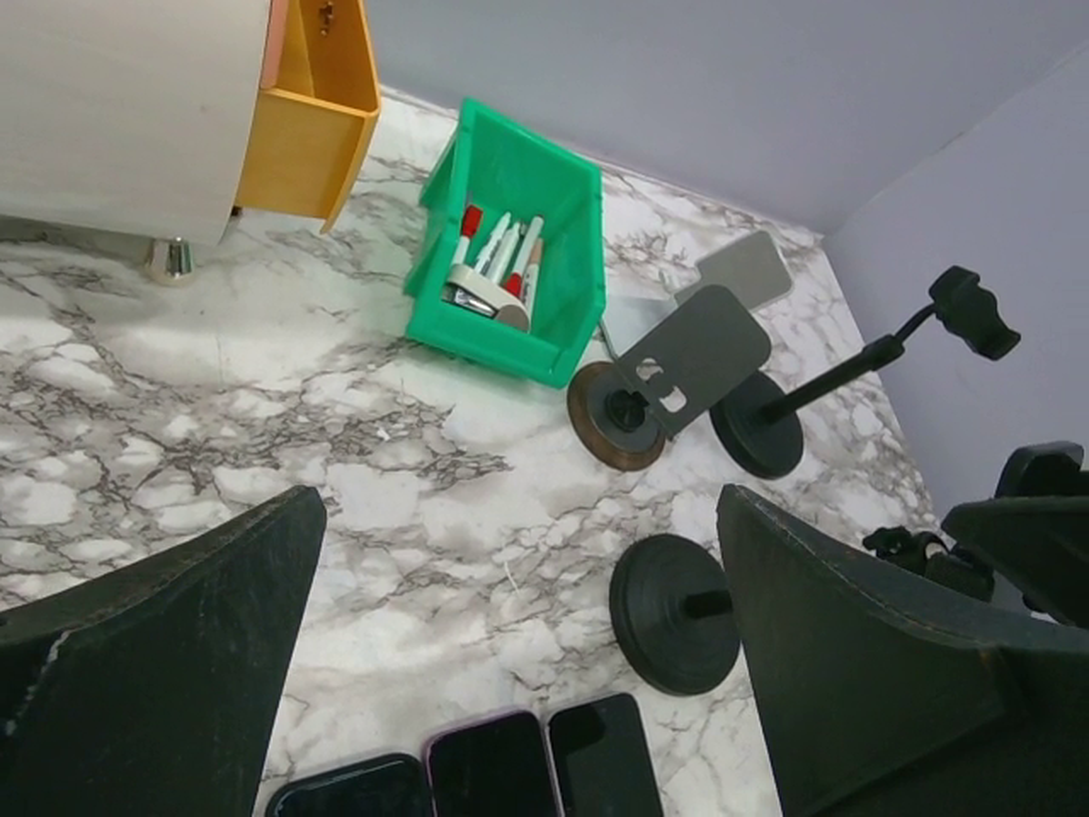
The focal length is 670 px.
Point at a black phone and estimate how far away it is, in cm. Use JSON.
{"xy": [383, 787], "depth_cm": 32.2}
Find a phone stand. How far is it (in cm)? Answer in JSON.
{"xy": [754, 421], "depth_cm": 60.5}
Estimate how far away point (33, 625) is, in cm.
7.3
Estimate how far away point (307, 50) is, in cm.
36.6
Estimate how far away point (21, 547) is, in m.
0.294
